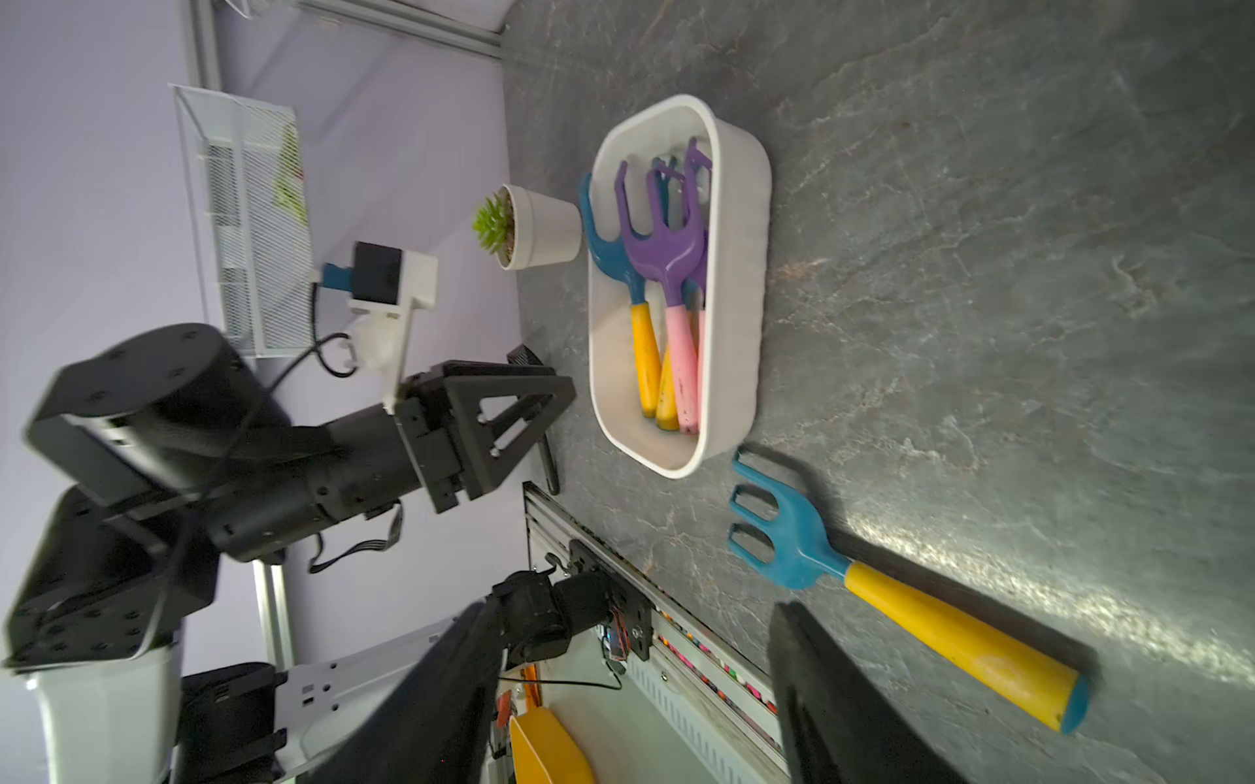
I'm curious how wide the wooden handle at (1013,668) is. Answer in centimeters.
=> Close to 2.3cm.
